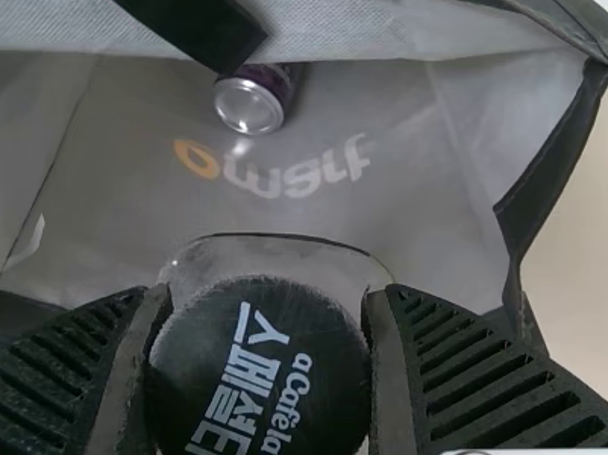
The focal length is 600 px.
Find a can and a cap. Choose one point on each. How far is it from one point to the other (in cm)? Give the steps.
Can: pixel (249, 100), depth ≈ 42.7 cm
Cap: pixel (258, 389), depth ≈ 9.5 cm
Offset across the image ≈ 13.9 cm
Depth offset = 42.7 - 9.5 = 33.2 cm
Total distance = sqrt(offset across the image^2 + depth offset^2) = sqrt(13.9^2 + 33.2^2) = 36.0 cm
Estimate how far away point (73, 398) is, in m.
0.084
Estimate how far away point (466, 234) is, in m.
0.301
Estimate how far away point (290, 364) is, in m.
0.095
